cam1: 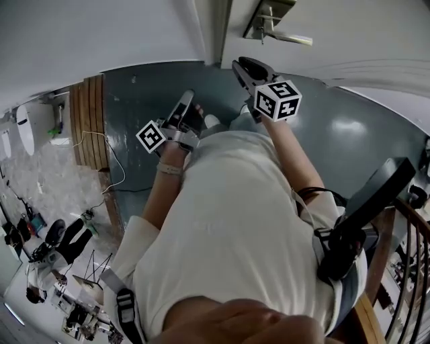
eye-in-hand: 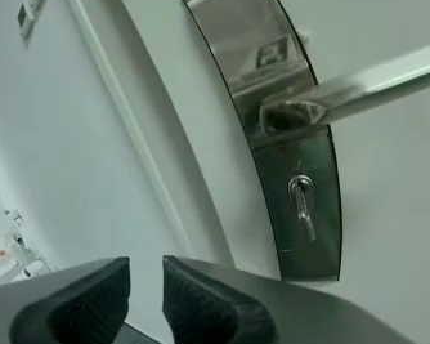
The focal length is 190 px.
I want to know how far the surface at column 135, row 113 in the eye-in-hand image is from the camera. 25.6 centimeters.
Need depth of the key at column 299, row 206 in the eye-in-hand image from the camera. 19.9 centimeters.
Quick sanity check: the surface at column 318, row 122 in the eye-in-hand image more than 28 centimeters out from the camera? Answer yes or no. No.
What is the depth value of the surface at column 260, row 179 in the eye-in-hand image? 20.1 centimeters.
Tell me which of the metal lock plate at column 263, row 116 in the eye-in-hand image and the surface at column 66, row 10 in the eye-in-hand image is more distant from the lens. The surface at column 66, row 10 in the eye-in-hand image.
